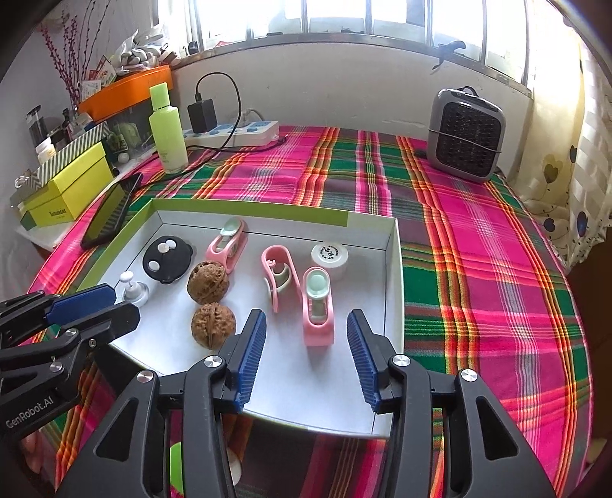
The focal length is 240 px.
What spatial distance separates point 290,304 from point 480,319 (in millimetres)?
149

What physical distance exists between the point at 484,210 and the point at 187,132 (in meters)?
0.565

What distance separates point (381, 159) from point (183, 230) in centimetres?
28.8

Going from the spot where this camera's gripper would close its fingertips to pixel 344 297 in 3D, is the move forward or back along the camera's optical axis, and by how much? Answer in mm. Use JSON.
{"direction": "forward", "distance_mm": 34}

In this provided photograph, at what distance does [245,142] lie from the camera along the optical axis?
368 millimetres

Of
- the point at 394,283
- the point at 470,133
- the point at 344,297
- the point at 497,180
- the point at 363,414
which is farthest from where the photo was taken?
the point at 497,180

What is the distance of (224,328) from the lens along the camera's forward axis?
131 mm

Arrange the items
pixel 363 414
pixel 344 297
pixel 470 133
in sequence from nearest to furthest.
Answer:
pixel 363 414 → pixel 344 297 → pixel 470 133

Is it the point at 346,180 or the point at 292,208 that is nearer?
the point at 292,208

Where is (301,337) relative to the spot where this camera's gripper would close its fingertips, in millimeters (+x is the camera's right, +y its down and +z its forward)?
(-3, 15, 16)

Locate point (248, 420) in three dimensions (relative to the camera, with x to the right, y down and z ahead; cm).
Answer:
(-3.2, 9.4, 10.9)

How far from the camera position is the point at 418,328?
0.471 ft

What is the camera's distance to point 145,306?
161 mm

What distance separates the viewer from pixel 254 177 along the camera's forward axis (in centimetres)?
28.6

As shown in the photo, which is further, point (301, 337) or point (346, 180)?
point (346, 180)

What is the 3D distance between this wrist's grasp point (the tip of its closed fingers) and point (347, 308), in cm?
4.0

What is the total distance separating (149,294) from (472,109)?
433mm

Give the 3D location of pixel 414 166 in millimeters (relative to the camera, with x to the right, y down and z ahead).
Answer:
(165, -136, 308)

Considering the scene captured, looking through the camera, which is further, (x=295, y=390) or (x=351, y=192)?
(x=351, y=192)

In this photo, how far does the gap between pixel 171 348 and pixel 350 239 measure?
16.1 cm

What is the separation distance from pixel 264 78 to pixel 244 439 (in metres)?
0.633

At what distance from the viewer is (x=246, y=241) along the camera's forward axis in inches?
8.01

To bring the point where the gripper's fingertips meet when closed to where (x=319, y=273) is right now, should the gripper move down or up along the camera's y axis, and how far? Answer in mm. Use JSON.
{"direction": "up", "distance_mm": 26}

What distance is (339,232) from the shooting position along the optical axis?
187 millimetres

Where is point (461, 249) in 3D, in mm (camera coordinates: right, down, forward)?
(151, -8, 191)

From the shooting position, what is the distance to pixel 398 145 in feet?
1.202

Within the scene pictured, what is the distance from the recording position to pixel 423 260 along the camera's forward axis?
18.5 cm
